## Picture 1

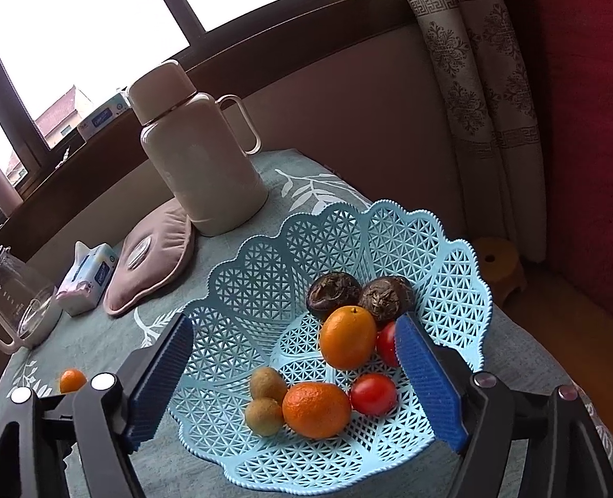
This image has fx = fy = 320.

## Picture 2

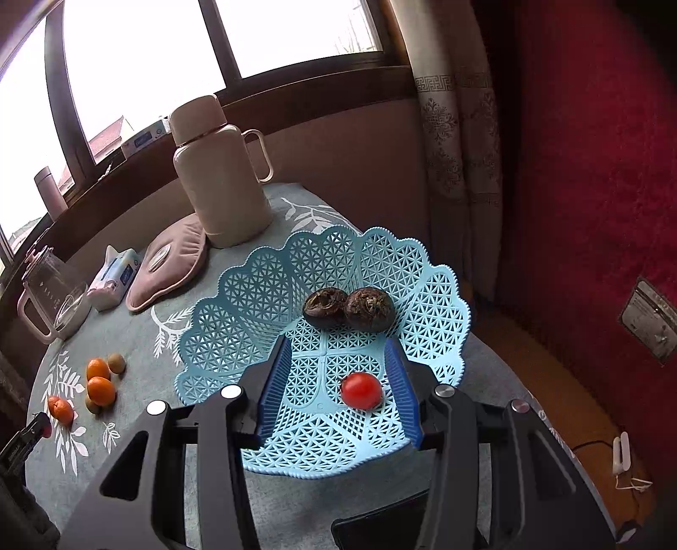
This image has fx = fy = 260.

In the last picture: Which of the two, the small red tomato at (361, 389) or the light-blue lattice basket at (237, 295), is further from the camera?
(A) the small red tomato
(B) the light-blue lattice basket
(B) the light-blue lattice basket
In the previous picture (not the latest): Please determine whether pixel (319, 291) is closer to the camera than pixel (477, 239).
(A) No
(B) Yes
(B) Yes
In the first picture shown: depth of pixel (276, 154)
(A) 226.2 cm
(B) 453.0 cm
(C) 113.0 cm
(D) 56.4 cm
(D) 56.4 cm
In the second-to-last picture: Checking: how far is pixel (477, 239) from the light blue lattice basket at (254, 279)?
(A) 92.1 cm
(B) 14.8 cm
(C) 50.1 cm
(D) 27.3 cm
(A) 92.1 cm
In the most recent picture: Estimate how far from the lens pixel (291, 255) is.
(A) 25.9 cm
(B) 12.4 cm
(A) 25.9 cm
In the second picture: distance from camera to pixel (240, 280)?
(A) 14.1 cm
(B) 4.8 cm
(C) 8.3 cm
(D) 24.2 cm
(D) 24.2 cm
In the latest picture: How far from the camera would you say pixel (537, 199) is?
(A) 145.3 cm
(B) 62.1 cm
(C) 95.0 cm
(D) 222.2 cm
(B) 62.1 cm
